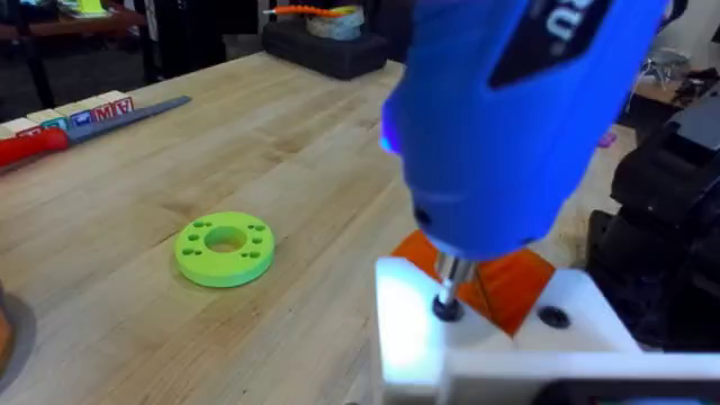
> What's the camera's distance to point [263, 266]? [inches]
14.8 in
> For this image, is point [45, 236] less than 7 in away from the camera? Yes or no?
no
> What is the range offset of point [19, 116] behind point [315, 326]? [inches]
75.7 in
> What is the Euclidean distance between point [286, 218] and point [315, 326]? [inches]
5.7 in
